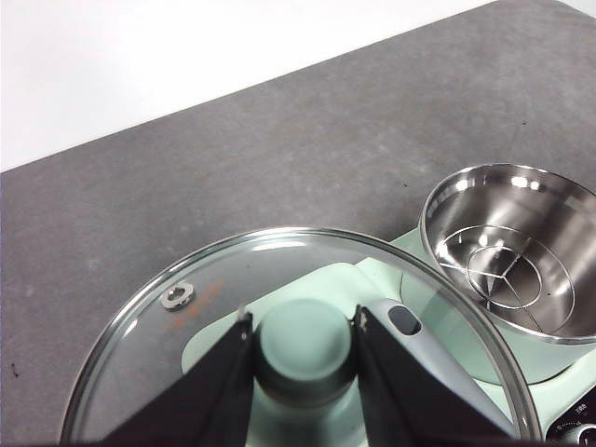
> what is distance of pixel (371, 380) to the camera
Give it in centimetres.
9.9
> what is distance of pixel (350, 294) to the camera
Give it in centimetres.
19.9
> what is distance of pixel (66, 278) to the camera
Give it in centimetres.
44.2
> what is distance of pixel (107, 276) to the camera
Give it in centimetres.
44.5
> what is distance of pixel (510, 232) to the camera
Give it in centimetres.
38.0
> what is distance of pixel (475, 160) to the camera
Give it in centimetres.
55.8
